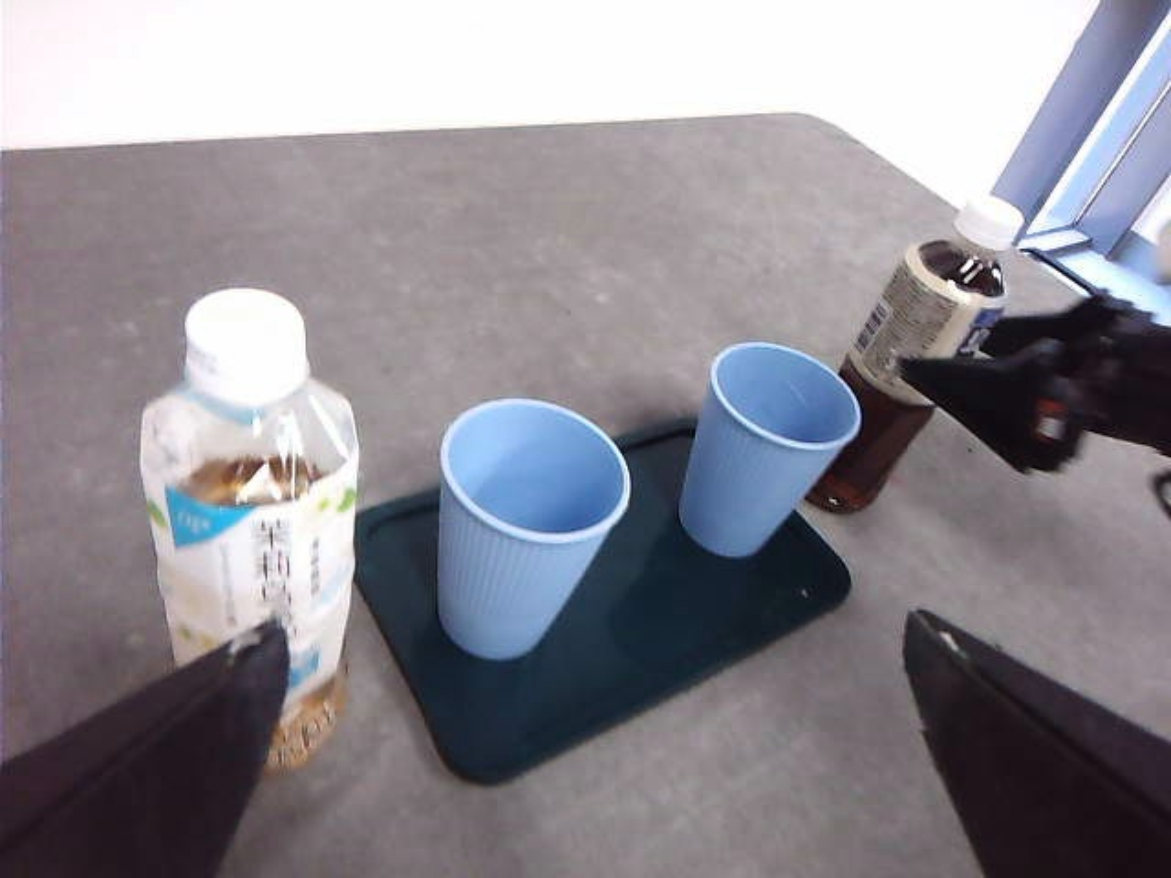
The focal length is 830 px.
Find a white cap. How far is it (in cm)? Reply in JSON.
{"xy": [246, 333], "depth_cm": 22.7}
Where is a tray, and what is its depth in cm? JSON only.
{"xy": [661, 613], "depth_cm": 45.8}
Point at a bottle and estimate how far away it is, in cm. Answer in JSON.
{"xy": [249, 447], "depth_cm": 24.0}
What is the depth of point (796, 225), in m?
0.866
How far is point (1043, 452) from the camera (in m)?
0.414
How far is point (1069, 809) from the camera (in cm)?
8.5
